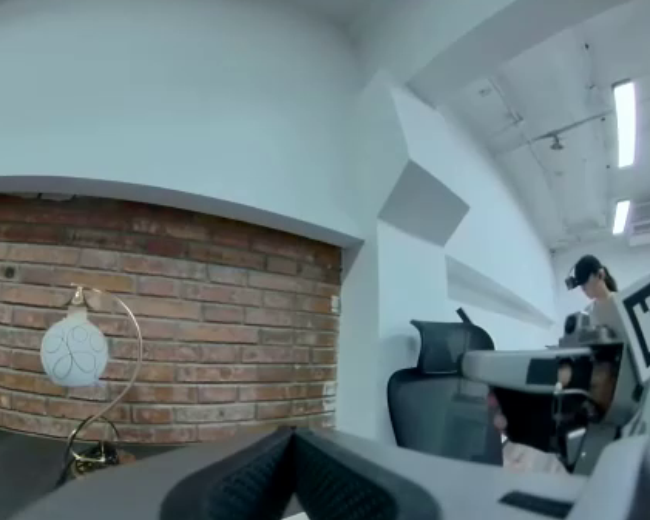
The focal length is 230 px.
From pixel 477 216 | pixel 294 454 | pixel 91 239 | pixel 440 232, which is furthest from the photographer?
pixel 477 216

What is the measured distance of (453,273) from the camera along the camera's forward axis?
4.129ft

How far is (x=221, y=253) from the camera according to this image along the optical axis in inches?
26.00

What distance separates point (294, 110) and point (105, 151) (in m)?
0.618

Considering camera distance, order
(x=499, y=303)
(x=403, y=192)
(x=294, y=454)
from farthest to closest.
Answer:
1. (x=499, y=303)
2. (x=403, y=192)
3. (x=294, y=454)

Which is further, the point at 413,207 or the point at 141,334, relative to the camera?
the point at 413,207

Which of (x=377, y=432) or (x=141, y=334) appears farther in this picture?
(x=377, y=432)

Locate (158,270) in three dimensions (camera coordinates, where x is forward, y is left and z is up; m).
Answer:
(0.546, 0.453, -0.012)

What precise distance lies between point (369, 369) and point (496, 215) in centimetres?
185.6

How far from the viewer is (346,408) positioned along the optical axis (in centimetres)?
68.3

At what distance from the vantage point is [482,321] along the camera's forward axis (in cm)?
154.1

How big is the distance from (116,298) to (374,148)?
37.36 inches

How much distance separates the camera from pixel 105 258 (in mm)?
473

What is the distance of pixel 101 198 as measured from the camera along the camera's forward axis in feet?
1.638

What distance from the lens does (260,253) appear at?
0.730 metres

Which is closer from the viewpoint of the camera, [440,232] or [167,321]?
[167,321]

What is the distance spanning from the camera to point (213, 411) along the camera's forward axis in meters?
0.510

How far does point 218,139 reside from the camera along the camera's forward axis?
0.606 metres

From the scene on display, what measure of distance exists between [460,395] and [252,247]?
0.800 metres

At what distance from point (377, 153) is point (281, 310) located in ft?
2.107

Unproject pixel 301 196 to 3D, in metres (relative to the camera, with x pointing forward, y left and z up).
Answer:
(0.711, 0.067, 0.193)

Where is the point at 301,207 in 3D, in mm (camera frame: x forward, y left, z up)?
(700, 67, 157)

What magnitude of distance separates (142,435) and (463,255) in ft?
5.003
